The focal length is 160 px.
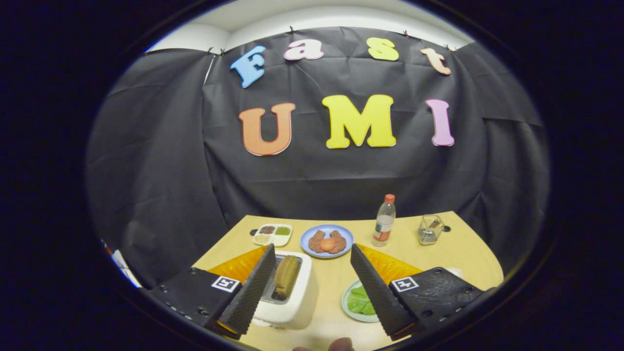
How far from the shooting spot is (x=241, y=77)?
67.8 centimetres

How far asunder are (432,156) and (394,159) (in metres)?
0.25

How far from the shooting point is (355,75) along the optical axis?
0.64 m

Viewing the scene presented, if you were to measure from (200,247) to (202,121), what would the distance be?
2.935 ft

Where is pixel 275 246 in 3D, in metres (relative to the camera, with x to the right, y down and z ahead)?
(-0.162, 0.308, 0.550)

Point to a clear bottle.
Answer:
[384,220]

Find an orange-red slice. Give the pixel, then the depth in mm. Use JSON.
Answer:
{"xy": [327, 244], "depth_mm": 534}

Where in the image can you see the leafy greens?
(360, 301)

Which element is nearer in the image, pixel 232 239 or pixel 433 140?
pixel 232 239

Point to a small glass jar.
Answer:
[430, 229]

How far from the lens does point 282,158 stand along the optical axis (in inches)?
32.06

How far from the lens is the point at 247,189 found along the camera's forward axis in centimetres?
85.8

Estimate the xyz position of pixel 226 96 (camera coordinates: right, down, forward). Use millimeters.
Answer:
(-549, -570, 707)

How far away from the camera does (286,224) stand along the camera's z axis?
0.70 m

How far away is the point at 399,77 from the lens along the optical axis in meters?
0.59

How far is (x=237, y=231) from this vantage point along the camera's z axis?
2.139 feet

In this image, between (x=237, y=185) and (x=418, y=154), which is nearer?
(x=418, y=154)

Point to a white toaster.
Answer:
[287, 297]

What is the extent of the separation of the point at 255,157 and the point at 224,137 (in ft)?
0.82

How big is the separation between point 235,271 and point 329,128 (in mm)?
775

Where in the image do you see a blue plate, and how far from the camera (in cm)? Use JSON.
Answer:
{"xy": [307, 239], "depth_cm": 59.1}

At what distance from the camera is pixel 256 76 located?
26.75 inches

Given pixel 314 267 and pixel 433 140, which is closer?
pixel 314 267
